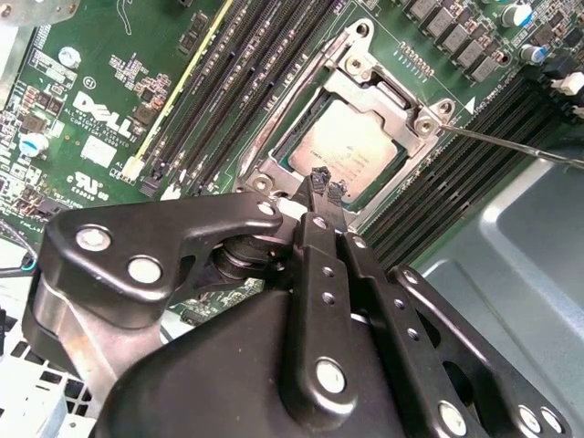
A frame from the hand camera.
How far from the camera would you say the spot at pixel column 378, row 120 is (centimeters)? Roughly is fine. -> Approx. 17 cm.
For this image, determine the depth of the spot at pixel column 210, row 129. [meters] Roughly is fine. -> Approx. 0.17 m.
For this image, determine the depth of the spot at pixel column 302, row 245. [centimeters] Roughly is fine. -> Approx. 11 cm.
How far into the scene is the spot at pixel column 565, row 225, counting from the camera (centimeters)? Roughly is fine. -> Approx. 17 cm.
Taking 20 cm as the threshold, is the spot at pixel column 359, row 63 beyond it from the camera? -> No.
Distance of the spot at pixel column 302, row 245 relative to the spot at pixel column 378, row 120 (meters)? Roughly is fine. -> Approx. 0.09 m.
